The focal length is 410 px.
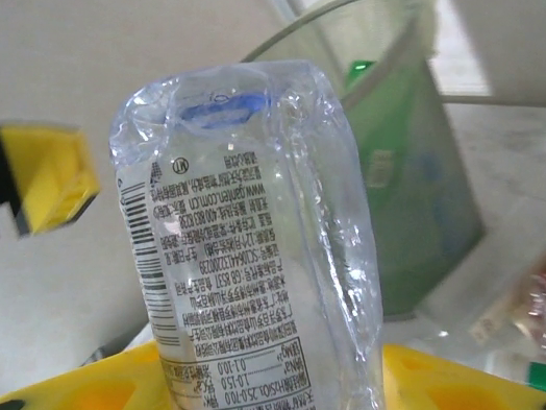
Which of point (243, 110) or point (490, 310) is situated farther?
point (490, 310)

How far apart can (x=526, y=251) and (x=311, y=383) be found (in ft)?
1.265

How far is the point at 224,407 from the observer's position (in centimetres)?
6.7

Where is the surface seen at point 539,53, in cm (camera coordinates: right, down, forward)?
(35.0, -19.9, 52.4)

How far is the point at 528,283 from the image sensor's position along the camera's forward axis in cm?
37.2

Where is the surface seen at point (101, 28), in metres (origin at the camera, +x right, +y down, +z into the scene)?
(-0.276, -0.284, 0.662)

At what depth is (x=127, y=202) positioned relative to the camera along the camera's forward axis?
0.071 meters

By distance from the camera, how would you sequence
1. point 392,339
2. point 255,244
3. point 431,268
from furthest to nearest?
point 392,339 > point 431,268 > point 255,244

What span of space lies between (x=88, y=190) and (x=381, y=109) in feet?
0.677

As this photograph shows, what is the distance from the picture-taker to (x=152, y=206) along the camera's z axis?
0.069m

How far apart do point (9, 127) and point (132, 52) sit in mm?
543

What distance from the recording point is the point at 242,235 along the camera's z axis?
0.224 ft

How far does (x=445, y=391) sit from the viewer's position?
6.9 centimetres

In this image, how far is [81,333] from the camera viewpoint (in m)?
0.767

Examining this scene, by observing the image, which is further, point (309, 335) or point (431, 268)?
point (431, 268)

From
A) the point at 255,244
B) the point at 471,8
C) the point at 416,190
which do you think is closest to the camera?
the point at 255,244

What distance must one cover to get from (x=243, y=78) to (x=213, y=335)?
0.047 m

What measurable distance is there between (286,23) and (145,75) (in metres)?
0.310

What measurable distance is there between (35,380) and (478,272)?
2.497 ft

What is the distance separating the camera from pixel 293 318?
0.070 metres

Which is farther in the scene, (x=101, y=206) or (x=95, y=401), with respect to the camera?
(x=101, y=206)

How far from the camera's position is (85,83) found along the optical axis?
668mm

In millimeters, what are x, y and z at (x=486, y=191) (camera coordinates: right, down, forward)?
(273, -17, 515)
